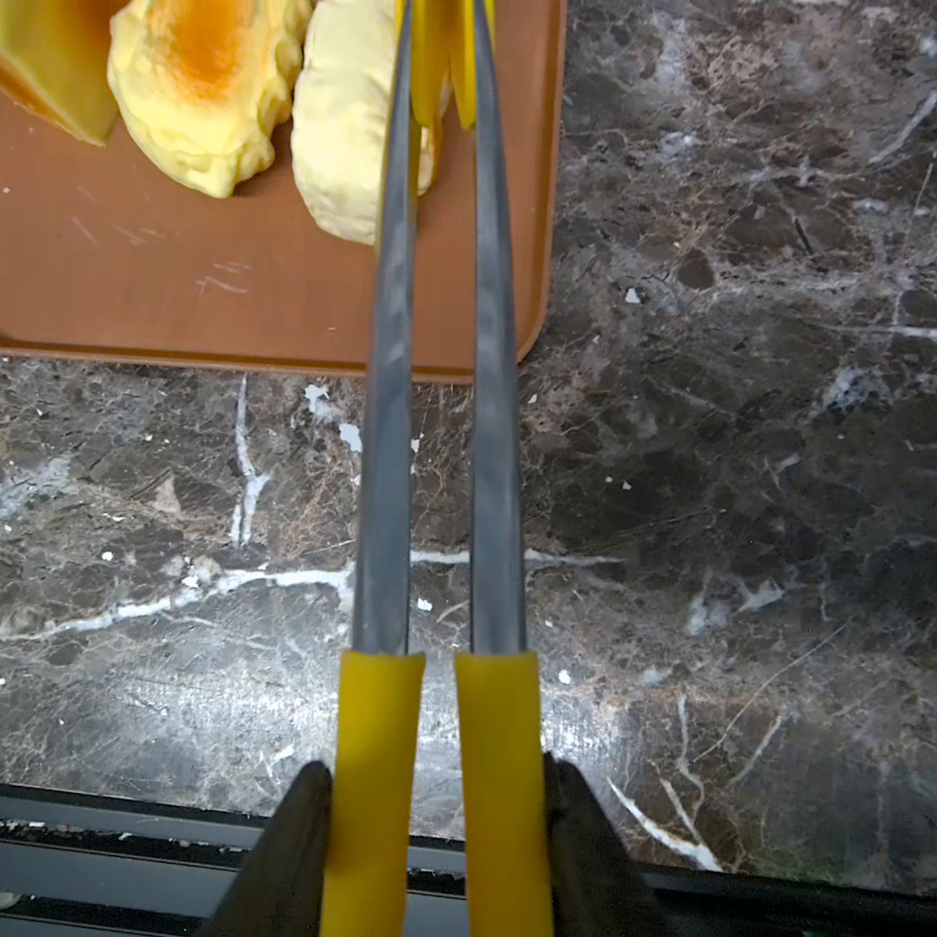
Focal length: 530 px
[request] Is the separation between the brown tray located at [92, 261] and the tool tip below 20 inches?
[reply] Yes
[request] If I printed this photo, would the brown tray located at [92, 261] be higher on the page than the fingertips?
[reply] Yes
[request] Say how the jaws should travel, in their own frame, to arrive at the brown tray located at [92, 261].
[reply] 6.2 inches to the left / 2.6 inches up / 7.6 inches forward
